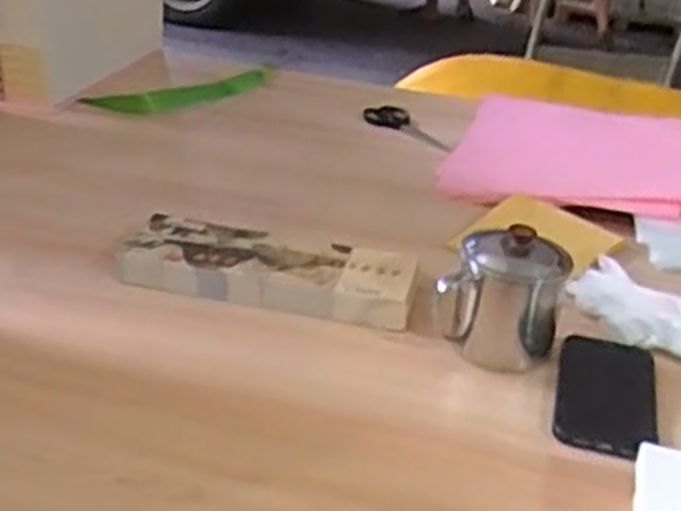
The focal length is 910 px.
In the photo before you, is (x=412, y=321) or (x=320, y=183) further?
(x=320, y=183)

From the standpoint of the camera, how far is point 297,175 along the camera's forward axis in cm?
108.4

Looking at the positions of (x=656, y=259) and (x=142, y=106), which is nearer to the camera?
(x=656, y=259)

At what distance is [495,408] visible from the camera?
70.9cm

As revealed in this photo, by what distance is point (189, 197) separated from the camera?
1017 mm

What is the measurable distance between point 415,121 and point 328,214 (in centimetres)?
33.5

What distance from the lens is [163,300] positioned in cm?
80.6

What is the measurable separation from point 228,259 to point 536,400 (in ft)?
0.988

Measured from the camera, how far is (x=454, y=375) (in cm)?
75.0

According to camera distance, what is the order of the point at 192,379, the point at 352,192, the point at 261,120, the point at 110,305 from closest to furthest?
1. the point at 192,379
2. the point at 110,305
3. the point at 352,192
4. the point at 261,120

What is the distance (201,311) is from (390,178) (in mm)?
378

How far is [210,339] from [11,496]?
0.722 feet

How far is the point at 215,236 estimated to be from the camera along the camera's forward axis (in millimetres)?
874

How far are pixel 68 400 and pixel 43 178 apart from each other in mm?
430

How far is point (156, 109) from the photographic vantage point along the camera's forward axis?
127.7 centimetres

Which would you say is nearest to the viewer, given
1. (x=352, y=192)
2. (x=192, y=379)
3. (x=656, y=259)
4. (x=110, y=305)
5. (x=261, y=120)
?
(x=192, y=379)

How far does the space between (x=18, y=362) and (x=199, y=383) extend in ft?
0.470

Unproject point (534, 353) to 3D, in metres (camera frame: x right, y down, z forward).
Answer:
(0.162, 0.082, 0.759)

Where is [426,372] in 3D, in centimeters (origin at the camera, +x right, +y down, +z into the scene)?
(7.1, 9.6, 74.6)

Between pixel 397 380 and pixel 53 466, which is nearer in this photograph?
pixel 53 466

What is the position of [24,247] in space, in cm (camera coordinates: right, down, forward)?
(-29.8, -0.8, 87.1)

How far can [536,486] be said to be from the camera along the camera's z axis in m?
0.623

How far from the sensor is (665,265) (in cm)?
94.8
